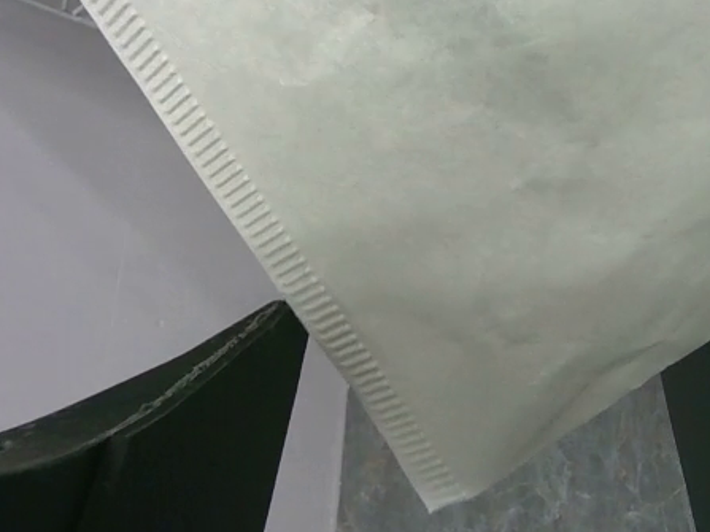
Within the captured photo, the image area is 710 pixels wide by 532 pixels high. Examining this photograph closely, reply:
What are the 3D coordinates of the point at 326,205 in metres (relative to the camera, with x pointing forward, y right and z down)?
(0.099, -0.004, -0.009)

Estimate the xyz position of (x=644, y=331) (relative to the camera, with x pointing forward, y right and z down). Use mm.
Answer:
(95, 42, 10)

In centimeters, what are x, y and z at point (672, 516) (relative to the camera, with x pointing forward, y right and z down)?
(43.5, 21.1, 16.9)

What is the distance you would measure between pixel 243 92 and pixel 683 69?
0.06 meters

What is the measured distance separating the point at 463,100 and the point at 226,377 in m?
0.06

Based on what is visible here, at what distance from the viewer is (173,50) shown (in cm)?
10.0

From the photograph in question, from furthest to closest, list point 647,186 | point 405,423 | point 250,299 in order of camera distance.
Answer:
point 250,299 → point 405,423 → point 647,186

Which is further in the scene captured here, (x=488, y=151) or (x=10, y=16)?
(x=10, y=16)

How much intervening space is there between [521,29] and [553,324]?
42mm

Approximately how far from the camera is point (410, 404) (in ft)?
0.36

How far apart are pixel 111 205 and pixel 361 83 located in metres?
0.56

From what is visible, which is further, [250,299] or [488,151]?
[250,299]

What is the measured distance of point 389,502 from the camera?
0.66 meters

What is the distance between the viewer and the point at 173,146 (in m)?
0.65

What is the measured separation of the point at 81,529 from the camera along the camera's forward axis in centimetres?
7.6

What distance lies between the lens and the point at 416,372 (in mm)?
105

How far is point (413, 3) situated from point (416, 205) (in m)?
0.03

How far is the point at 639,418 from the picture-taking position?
46.4 cm

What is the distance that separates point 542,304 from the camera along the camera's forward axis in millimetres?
96

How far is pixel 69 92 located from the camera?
23.62 inches

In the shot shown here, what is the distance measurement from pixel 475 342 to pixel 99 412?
5.0 cm

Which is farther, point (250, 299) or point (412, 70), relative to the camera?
point (250, 299)

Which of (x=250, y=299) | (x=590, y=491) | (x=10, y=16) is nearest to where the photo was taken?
(x=590, y=491)
